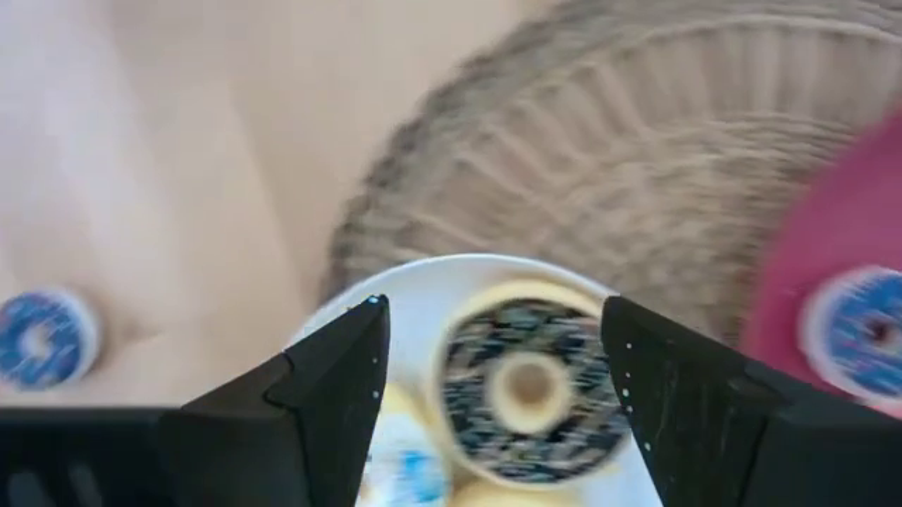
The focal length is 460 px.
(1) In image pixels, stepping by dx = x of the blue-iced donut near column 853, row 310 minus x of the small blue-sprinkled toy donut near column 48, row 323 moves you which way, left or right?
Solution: right
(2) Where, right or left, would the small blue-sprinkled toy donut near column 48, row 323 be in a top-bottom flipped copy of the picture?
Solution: left
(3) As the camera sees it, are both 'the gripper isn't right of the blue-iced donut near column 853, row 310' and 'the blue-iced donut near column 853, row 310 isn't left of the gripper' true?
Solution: yes
